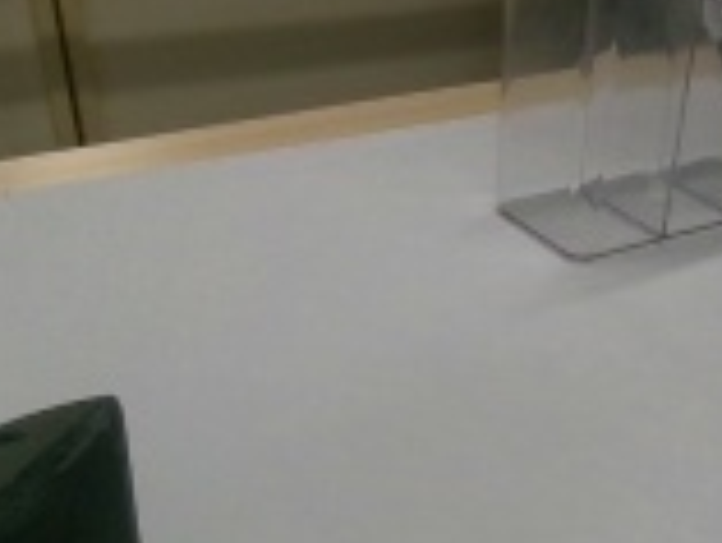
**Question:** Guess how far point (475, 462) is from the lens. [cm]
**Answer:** 26.3 centimetres.

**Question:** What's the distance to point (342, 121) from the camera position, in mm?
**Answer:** 561 millimetres.

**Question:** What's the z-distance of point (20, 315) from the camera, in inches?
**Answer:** 13.3 inches.

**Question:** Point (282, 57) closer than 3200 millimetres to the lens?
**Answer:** Yes.

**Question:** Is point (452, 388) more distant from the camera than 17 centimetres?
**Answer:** Yes.

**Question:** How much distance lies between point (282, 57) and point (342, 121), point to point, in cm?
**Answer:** 110.3 centimetres.

